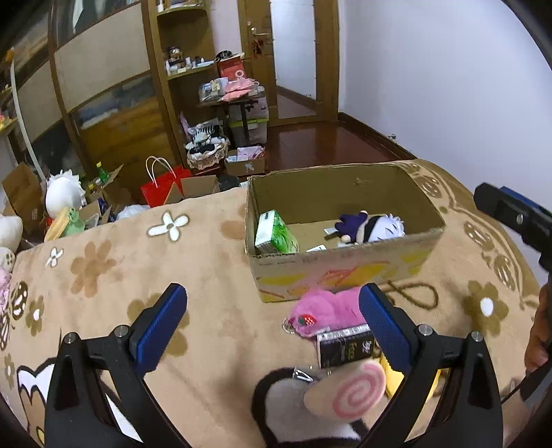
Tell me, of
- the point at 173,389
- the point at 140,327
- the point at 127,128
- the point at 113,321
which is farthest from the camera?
the point at 127,128

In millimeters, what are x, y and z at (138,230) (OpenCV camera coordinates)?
(-293, 11, 398)

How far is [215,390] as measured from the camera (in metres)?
0.192

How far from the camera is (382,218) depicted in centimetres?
28.9

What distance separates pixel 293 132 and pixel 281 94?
404 millimetres

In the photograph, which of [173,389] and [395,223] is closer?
[173,389]

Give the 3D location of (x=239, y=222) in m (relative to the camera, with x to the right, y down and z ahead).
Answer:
(-0.061, -0.006, 0.390)

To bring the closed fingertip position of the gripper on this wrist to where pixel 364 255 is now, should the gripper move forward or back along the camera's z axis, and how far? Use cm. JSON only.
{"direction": "forward", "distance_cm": 7.8}

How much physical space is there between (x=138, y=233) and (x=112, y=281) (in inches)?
4.92

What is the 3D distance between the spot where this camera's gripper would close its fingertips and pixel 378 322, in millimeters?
69

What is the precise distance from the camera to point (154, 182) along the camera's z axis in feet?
2.677

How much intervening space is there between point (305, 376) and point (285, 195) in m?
0.255

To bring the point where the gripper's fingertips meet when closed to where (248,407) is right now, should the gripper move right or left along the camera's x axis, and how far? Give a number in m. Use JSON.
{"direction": "left", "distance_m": 0.028}

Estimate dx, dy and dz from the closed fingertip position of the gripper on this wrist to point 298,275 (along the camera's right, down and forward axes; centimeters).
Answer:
(2.8, 2.0, 9.7)

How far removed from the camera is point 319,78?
1.639 m

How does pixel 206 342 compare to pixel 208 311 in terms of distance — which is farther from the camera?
pixel 208 311

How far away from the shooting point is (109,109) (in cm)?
89.8

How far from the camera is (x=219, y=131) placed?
4.263ft

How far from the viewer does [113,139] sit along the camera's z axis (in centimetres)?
102.5

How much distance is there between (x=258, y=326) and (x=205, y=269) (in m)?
0.129

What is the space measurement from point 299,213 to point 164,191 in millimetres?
673

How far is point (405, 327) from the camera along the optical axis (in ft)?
0.213

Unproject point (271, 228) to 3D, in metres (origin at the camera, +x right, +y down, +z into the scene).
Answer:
(-0.002, 0.004, 0.262)

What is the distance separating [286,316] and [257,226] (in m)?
0.131

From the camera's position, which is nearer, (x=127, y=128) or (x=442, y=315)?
(x=442, y=315)

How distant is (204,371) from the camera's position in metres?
0.211

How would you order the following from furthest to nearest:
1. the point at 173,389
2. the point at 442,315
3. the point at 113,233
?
the point at 113,233 > the point at 442,315 > the point at 173,389
